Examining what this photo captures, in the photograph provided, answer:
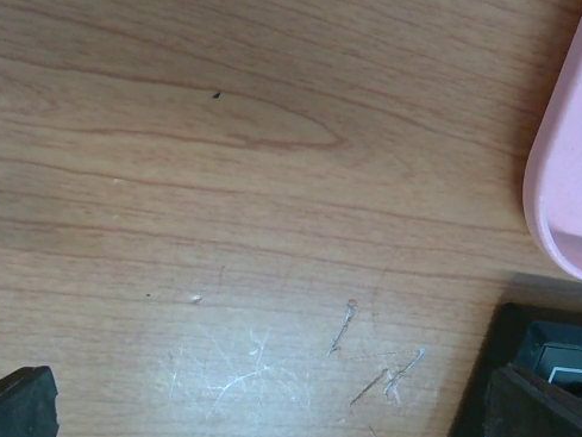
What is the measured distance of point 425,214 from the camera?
144 millimetres

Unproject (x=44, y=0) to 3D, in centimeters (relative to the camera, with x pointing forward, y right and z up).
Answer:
(10.5, -5.7, 5.0)

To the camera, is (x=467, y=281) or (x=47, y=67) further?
(x=467, y=281)

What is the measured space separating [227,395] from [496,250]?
0.323ft

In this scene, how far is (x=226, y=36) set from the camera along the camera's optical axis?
11.7 cm

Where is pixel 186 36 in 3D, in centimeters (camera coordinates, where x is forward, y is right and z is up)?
(11.4, -2.6, 4.5)

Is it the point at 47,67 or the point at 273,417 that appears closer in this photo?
the point at 47,67

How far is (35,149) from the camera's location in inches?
4.43

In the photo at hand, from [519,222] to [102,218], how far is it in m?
0.128

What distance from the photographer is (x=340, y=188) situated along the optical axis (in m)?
0.135

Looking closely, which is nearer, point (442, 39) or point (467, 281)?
point (442, 39)

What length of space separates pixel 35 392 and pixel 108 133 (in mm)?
63

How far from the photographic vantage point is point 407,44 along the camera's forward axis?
12.9cm

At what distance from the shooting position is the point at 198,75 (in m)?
0.117

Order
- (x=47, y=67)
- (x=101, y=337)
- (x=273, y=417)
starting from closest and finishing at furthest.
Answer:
(x=47, y=67)
(x=101, y=337)
(x=273, y=417)

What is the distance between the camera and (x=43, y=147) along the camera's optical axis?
0.370 ft

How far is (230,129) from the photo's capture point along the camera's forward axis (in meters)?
0.123

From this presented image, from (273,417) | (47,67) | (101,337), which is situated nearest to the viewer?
(47,67)

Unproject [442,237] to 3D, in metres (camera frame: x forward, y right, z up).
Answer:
(0.148, 0.047, -0.006)

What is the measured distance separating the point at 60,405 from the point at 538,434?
12.3 centimetres

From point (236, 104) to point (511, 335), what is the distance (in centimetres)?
11.4

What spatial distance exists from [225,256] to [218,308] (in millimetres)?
16

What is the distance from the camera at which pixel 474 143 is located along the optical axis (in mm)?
142
